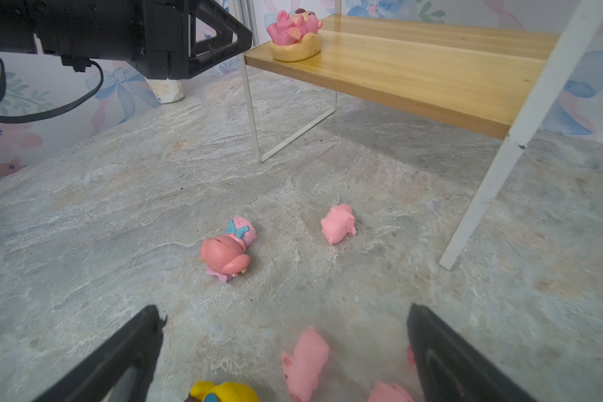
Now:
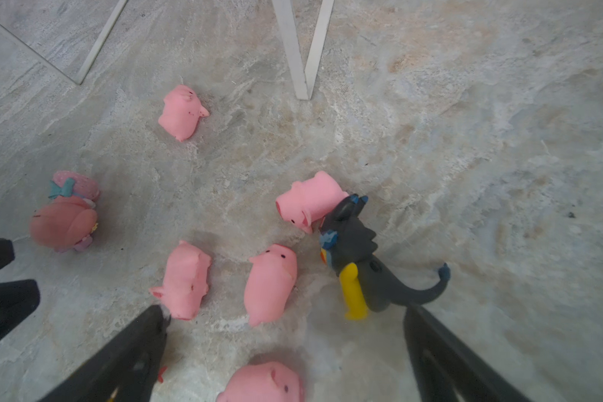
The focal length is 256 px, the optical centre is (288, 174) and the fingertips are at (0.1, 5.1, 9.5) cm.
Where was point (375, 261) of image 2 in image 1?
out of view
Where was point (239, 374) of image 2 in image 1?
out of view
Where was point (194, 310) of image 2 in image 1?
[308, 400]
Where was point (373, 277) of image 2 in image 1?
out of view
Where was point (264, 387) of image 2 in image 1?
out of view
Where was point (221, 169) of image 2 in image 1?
[354, 284]
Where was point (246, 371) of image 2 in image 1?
out of view
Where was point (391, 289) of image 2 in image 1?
out of view
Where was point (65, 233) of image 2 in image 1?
[226, 263]
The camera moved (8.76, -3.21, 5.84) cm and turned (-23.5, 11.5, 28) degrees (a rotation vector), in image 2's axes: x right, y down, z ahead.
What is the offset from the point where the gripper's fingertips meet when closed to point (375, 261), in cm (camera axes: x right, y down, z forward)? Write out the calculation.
Same point in image 1: out of view, so can't triangulate
Estimated depth ≈ 14.9 cm
Right of the camera ≈ 5.1 cm
Down from the camera ≈ 4.8 cm
Offset = (right, down, depth) - fingertips = (5.1, 4.8, 14.9) - (0.1, 5.1, 9.5) = (5.0, -0.3, 5.4) cm
Between the fingers? no
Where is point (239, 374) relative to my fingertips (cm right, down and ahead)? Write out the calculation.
Same point in image 1: out of view, so can't triangulate
Estimated depth ≈ 15.5 cm
Right of the camera ≈ -2.9 cm
Down from the camera ≈ 11.3 cm
Offset = (right, down, depth) - fingertips = (-2.9, 11.3, 15.5) - (0.1, 5.1, 9.5) = (-3.0, 6.2, 6.0) cm
Between the fingers? no
